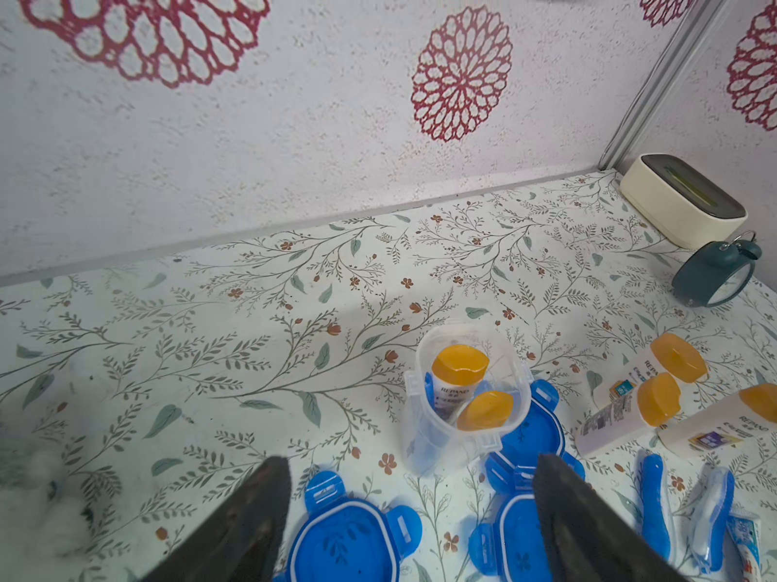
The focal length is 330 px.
| the bottle at (x=758, y=411) distance from lens | 28.5 cm |
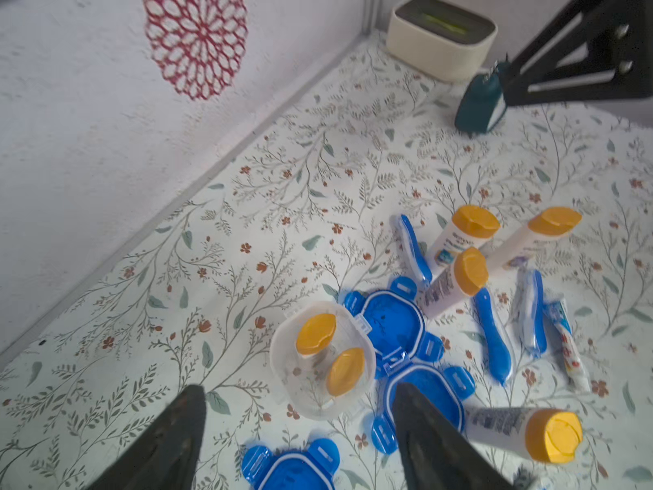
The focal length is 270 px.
| the bottle at (x=541, y=434) distance from lens | 20.3 cm |
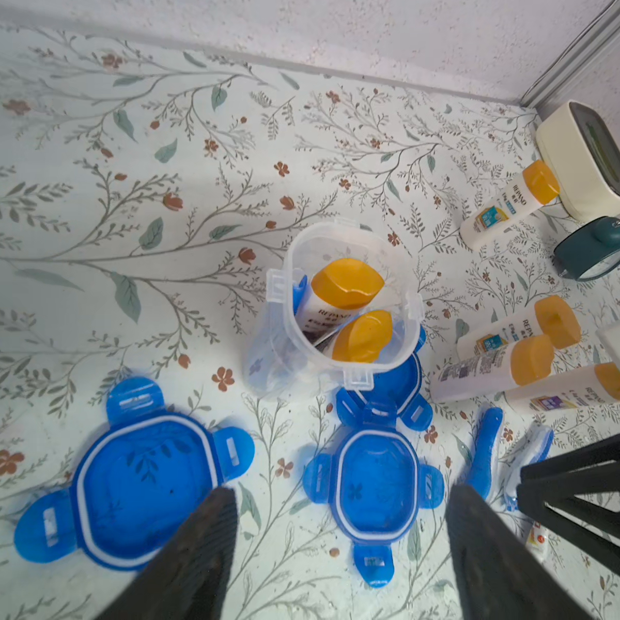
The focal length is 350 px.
| the blue lid at (x=150, y=470) distance from lens | 22.6 cm |
